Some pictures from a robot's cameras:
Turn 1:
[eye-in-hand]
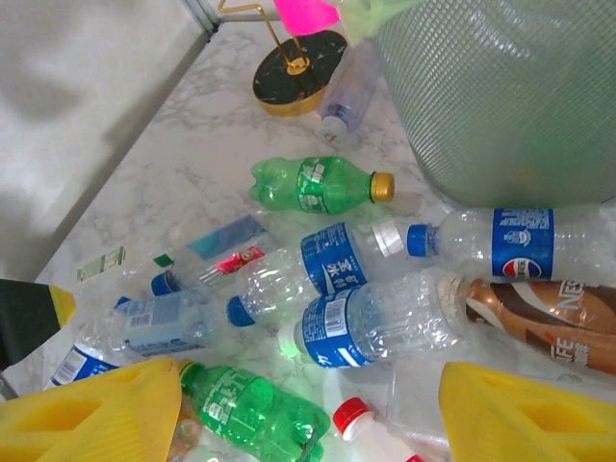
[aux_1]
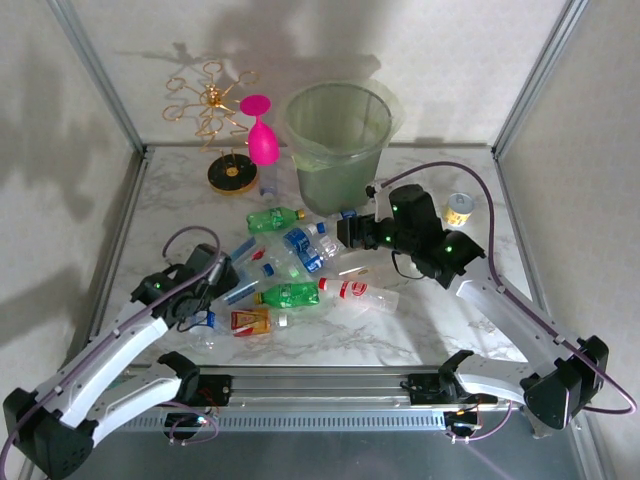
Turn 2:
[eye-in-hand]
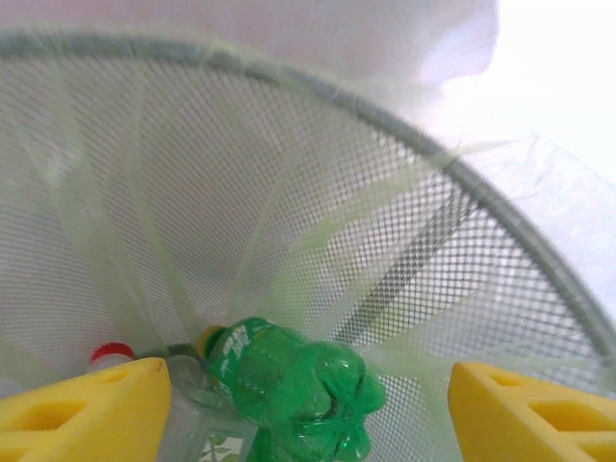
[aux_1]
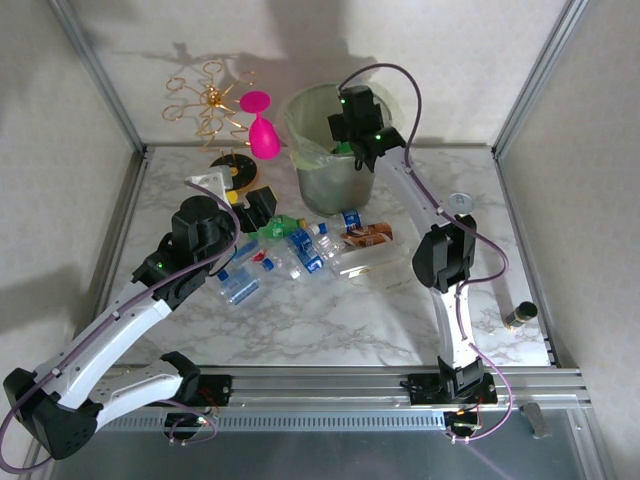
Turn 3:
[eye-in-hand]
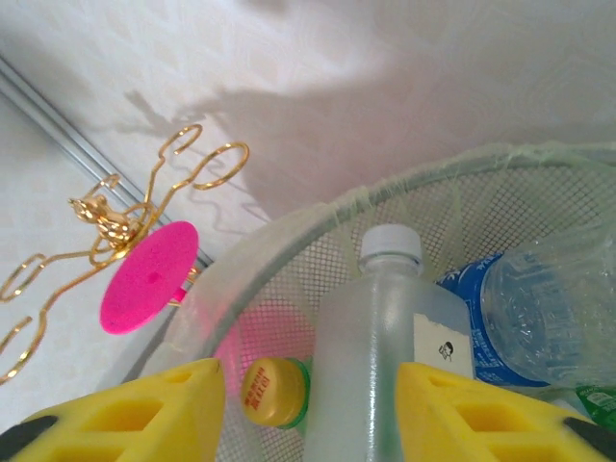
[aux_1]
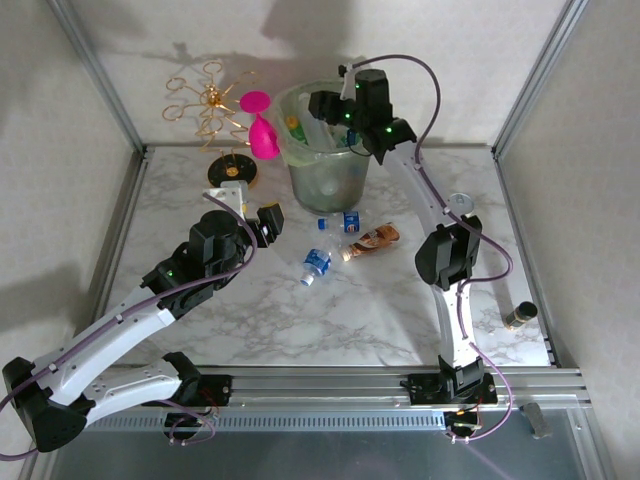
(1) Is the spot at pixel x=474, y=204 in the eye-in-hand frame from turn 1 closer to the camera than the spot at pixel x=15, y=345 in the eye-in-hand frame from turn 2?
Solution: No.
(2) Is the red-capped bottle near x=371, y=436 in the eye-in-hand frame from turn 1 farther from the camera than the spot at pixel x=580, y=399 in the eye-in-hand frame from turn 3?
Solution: Yes.
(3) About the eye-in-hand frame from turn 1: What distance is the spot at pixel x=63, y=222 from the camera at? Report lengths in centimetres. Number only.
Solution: 67.9
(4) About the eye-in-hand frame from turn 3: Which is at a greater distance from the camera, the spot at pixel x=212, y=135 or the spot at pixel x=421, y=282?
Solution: spot at pixel x=212, y=135
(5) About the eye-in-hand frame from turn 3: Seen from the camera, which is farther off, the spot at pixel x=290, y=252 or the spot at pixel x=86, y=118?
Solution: spot at pixel x=86, y=118
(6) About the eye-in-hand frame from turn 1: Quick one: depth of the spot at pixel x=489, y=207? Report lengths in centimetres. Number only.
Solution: 33.4
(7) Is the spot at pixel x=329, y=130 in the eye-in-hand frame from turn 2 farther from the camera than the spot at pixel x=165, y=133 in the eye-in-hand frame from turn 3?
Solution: No.
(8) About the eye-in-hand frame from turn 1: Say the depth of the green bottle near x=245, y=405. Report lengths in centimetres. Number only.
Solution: 30.9
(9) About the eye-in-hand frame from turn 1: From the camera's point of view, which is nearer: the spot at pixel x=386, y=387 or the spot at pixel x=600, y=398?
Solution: spot at pixel x=600, y=398
